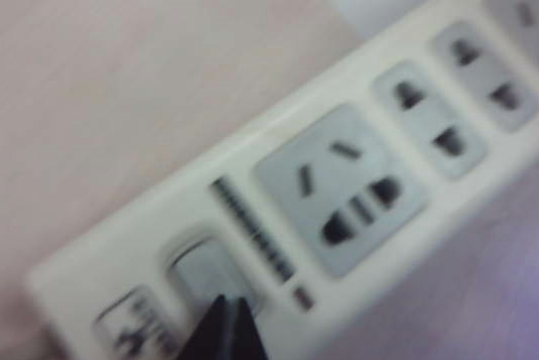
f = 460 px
What translation, sideways and vertical only, points the jaws at the power strip at (310, 211)? Round it. Answer in a sentence.
Answer: Getting the TCP in line with the power strip at (310, 211) takes 2 centimetres right and 1 centimetre up.
Report the depth value at the power strip at (310, 211). Round it. Answer in a sentence.
Answer: The distance between the camera and the power strip at (310, 211) comes out to 11 centimetres.
